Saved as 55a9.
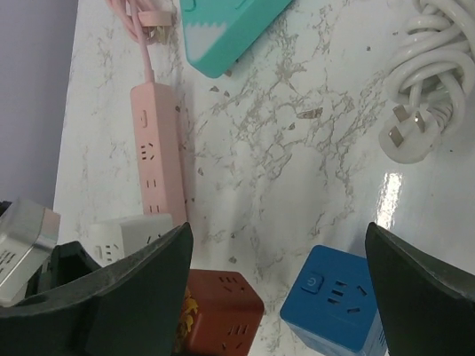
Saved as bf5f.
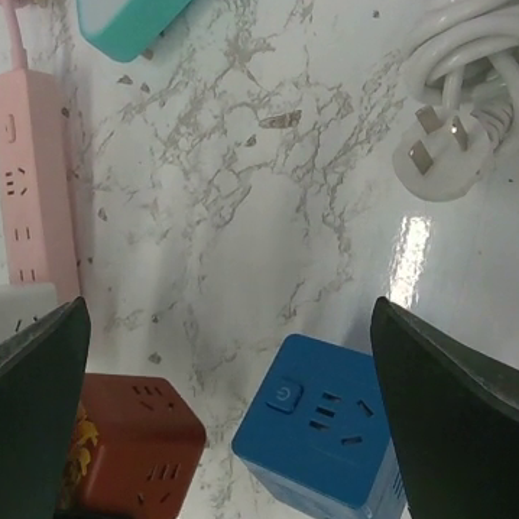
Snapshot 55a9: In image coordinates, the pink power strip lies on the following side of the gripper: left.
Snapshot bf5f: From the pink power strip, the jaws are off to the right as seen in the photo.
